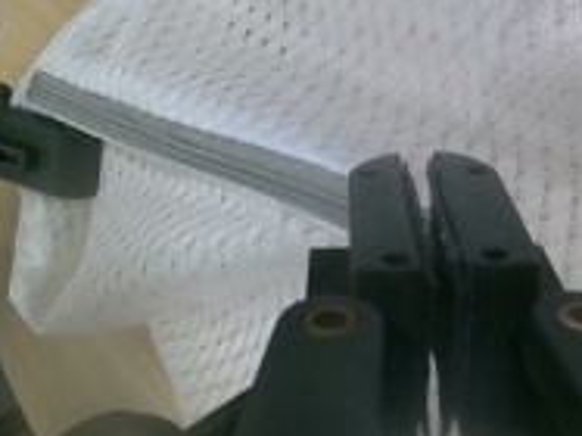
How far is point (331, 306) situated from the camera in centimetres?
7.3

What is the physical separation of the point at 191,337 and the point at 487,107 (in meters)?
0.111

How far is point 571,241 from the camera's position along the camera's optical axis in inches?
5.41

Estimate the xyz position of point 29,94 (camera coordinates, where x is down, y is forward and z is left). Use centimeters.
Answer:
(-3.5, 19.7, 7.3)

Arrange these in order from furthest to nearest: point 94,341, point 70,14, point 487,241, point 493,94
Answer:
1. point 70,14
2. point 94,341
3. point 493,94
4. point 487,241

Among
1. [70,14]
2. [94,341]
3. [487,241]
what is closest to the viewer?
[487,241]

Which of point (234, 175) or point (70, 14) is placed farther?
point (70, 14)

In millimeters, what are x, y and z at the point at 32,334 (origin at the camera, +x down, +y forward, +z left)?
(50, 310, 112)

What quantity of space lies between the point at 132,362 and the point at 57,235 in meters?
0.073

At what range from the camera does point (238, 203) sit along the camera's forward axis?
0.558 feet

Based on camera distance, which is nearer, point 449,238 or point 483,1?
point 449,238

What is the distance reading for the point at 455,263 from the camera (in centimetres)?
7.7

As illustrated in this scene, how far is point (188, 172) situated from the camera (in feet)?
0.575

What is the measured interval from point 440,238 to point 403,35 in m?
0.092

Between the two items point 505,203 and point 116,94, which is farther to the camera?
point 116,94

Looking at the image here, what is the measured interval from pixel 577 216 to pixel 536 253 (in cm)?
7.2

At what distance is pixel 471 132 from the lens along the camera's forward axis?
152mm

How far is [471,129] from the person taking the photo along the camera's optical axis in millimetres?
152

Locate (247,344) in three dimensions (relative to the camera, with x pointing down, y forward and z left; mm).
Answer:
(34, 191, 11)

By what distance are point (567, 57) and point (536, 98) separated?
0.035 ft

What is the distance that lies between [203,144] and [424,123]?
0.054m

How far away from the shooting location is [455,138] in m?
0.153

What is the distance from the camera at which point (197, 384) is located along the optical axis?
207 millimetres
